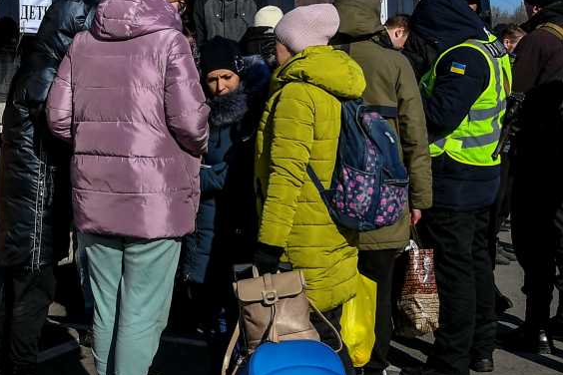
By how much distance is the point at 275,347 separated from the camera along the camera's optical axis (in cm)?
424

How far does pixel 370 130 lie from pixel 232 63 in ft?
2.54

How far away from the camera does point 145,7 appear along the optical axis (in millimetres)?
4383

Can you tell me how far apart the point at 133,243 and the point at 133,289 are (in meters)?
0.19

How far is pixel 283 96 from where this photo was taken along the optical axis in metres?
4.39

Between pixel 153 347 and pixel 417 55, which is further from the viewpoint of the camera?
pixel 417 55

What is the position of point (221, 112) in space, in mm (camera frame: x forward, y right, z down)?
(4968, -270, -338)

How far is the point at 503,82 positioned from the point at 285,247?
1.67 meters

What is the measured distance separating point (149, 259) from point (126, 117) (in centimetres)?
59

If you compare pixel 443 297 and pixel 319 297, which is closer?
pixel 319 297

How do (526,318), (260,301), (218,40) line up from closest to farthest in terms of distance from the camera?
(260,301) → (218,40) → (526,318)

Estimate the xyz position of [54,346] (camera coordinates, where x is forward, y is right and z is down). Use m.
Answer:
(6.47, -1.31, 0.92)

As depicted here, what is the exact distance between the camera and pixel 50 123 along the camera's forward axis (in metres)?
4.51

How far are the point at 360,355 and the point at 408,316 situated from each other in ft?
3.25

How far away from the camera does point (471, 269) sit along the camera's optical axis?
18.0 ft

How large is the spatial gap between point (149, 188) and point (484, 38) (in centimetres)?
202

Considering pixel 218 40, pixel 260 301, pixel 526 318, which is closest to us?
pixel 260 301

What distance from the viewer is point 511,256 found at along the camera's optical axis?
380 inches

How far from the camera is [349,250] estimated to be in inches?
185

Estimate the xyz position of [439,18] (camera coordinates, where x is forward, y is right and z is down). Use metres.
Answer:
(5.49, 0.79, -0.84)

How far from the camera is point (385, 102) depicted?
506 centimetres

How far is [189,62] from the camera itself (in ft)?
14.5

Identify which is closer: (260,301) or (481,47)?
(260,301)
